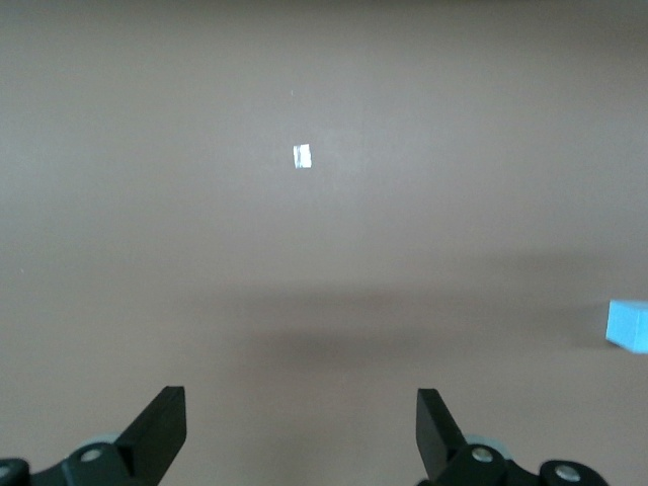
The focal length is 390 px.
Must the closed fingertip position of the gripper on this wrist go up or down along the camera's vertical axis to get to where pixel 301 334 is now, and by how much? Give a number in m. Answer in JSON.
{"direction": "down", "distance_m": 0.075}

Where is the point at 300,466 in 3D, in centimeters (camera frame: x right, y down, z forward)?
(-4.5, 36.3, 64.6)

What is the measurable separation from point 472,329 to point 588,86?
39.3cm

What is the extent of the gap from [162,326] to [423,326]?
413 millimetres

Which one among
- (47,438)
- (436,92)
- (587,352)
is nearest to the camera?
(436,92)

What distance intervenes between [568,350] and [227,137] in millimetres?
620

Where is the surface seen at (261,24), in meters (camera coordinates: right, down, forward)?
(-0.094, -0.321, 0.561)

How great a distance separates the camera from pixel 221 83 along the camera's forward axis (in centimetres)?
57.4

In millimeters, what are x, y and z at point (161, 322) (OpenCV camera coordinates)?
(-264, 120, 623)

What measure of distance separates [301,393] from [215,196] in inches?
13.34

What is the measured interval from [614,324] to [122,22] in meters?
0.86

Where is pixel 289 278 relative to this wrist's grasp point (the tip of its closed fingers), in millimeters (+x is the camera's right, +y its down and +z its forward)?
(-48, -13, 443)

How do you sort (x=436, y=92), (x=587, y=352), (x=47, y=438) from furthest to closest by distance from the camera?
(x=47, y=438)
(x=587, y=352)
(x=436, y=92)

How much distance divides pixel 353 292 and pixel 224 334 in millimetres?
216

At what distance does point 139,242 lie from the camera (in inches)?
23.92

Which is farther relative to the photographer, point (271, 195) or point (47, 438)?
point (47, 438)

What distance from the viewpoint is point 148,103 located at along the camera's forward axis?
0.58 metres

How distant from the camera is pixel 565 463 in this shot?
0.10 meters

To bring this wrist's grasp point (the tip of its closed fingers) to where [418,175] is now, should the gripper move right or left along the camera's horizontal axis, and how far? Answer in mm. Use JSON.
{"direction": "right", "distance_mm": 146}

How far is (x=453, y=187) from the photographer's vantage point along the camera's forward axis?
58.3cm

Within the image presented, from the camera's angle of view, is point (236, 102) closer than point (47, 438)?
Yes

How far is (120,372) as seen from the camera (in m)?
0.64

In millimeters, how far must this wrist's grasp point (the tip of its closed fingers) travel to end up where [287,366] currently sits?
481

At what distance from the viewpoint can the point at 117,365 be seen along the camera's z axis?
0.63 metres

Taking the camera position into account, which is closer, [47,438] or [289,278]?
[289,278]

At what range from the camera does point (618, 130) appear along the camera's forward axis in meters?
0.56

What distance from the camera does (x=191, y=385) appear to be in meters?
0.63
